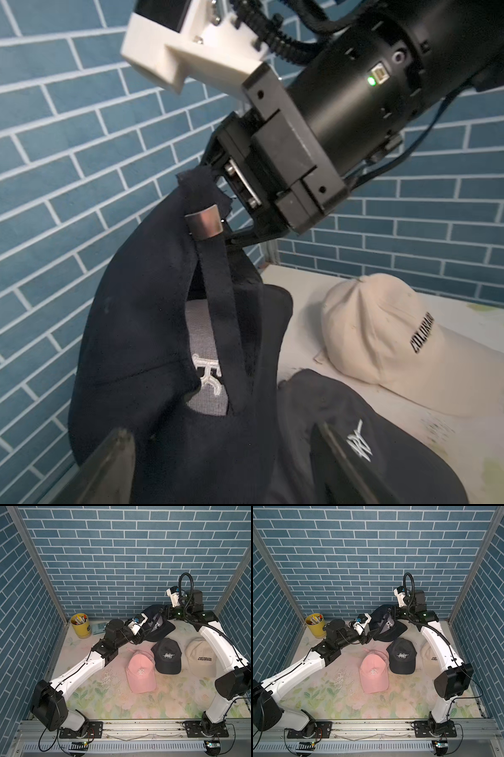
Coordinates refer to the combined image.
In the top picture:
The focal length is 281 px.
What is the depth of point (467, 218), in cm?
52.6
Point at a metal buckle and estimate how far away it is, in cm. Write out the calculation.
Position in the image: (205, 223)
Edge pixels: (189, 228), (220, 218)
Size in pixels = sqrt((220 - 189)**2 + (228 - 218)**2) = 33 px
Actual size ~ 1.7 cm
Depth = focal length * actual size / size in pixels = 281 * 1.7 / 33 = 14.5 cm
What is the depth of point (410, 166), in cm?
54.0
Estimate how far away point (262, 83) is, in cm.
12.5
